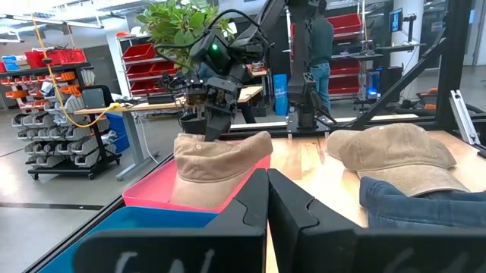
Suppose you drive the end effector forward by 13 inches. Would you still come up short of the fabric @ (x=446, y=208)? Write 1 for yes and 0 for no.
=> 0
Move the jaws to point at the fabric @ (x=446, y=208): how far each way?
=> right: 8.7 inches / down: 4.5 inches
